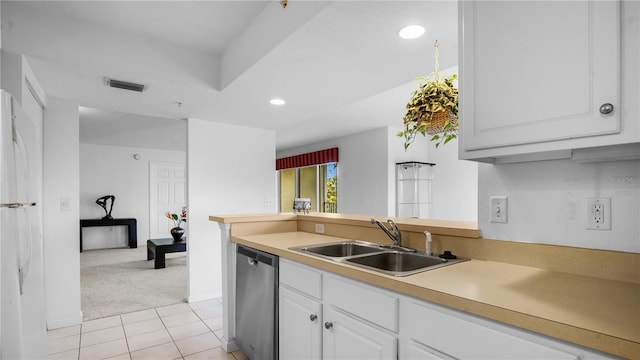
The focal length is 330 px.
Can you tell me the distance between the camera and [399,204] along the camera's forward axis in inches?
223

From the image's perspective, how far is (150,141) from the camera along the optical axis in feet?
22.1

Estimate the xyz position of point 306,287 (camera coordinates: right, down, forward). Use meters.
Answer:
(-0.07, 0.56, 1.73)

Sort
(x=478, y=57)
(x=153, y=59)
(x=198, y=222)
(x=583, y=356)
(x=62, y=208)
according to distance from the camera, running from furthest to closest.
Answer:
1. (x=198, y=222)
2. (x=62, y=208)
3. (x=153, y=59)
4. (x=478, y=57)
5. (x=583, y=356)

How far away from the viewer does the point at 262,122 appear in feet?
13.5

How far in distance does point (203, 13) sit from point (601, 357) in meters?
2.56

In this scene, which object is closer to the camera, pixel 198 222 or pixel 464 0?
pixel 464 0

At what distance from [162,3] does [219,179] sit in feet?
7.40

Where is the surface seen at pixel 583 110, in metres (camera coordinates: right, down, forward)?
(0.80, -0.21, 1.01)

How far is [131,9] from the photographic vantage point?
7.13 ft

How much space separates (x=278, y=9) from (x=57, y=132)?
253cm

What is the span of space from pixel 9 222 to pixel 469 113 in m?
1.95

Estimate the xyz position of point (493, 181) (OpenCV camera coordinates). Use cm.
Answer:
(81, 1, 154)

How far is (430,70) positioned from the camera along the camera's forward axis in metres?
2.40

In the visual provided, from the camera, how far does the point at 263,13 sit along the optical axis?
2.15 metres

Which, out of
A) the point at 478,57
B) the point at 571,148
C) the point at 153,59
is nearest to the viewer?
the point at 571,148

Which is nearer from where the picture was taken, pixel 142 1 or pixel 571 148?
pixel 571 148

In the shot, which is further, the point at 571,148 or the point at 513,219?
the point at 513,219

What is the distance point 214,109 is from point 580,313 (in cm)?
334

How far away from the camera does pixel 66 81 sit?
2.63 meters

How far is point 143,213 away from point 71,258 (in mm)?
4754

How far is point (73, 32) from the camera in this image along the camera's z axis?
228 cm

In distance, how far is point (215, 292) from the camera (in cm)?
392
